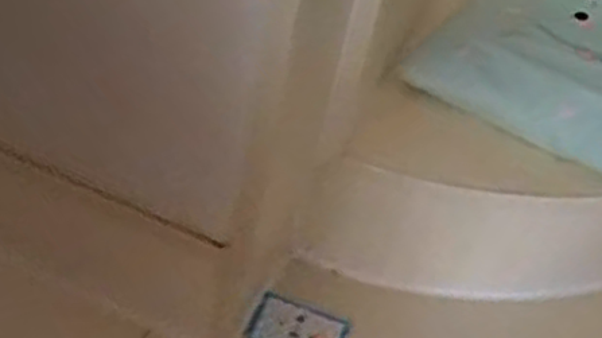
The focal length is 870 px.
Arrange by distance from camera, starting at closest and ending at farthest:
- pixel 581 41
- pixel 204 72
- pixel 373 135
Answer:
pixel 204 72
pixel 373 135
pixel 581 41

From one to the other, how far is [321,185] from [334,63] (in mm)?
129

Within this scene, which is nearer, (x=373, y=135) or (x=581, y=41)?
(x=373, y=135)

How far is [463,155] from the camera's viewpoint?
80.3 cm

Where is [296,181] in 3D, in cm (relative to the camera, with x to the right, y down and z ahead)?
(-0.4, 1.1, 79.5)

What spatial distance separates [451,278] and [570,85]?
0.692 ft

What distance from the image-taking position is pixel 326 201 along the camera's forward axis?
2.676 ft

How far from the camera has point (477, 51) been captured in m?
0.812

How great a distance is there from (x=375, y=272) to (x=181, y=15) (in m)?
0.356

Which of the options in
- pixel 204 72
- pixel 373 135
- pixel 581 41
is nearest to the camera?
pixel 204 72

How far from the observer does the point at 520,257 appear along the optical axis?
2.727 ft

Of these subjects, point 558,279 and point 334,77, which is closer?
point 334,77

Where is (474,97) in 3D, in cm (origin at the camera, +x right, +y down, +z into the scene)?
(15.5, -6.4, 78.9)

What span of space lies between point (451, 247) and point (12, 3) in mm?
445

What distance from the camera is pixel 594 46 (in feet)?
2.758

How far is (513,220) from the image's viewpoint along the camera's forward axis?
79.5 cm

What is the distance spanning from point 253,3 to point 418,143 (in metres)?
0.226

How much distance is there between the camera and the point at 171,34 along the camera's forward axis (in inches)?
25.41

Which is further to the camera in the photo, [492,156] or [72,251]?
[492,156]

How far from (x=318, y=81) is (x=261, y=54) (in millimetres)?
67

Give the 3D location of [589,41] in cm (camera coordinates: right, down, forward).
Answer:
(27.5, -12.2, 84.7)

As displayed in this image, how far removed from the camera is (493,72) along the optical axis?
0.802m

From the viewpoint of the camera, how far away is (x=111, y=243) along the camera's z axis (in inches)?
29.51
